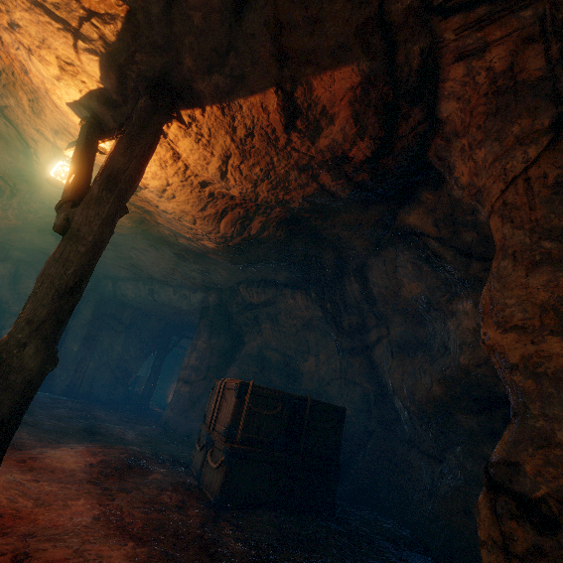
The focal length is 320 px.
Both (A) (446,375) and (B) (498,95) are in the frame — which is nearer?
(B) (498,95)

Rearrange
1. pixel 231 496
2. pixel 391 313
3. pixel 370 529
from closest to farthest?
pixel 231 496 → pixel 370 529 → pixel 391 313

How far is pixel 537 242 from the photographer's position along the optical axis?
7.94 feet

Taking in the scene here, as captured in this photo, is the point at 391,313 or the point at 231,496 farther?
the point at 391,313

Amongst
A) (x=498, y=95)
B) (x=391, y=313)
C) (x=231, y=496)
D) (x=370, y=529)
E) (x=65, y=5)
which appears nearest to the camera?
(x=498, y=95)

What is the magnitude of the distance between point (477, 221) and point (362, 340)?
505 centimetres

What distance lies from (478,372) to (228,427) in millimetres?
3862

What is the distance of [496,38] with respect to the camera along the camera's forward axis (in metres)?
2.76

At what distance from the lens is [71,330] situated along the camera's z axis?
14.0 m

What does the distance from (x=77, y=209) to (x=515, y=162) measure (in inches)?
157

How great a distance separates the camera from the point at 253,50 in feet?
11.3

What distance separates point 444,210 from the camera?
4845mm

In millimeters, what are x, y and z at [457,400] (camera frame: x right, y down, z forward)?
(2949, 1995, 5326)

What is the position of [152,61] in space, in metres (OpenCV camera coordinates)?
(-1.49, -2.54, 3.67)

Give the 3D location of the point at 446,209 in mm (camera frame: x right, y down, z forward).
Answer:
(2504, -1105, 4825)

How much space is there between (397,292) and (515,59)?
198 inches

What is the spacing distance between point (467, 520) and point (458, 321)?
2.87 m

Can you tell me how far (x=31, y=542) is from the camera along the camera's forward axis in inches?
103

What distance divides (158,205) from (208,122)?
254 cm

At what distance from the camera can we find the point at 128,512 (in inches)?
142

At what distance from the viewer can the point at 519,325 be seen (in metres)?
2.30

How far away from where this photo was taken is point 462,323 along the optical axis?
209 inches

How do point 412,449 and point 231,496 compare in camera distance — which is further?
point 412,449
